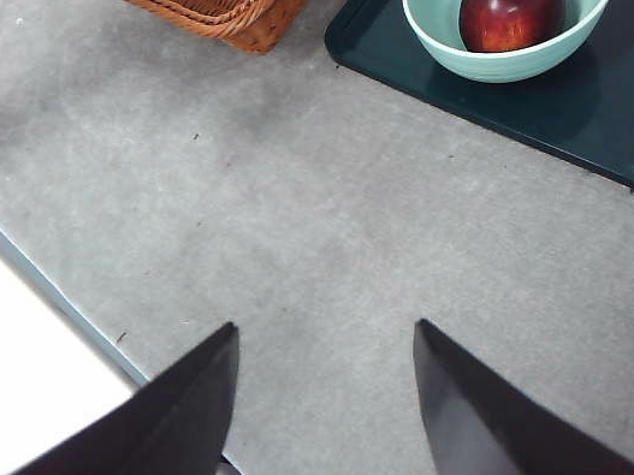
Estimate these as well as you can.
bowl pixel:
x=434, y=24
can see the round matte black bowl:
no
